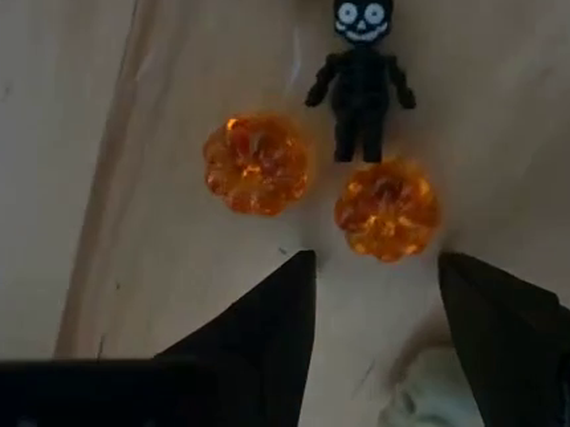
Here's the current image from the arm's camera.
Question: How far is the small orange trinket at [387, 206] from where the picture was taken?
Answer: Approximately 98 mm.

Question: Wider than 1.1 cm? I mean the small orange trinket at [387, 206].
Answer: Yes.

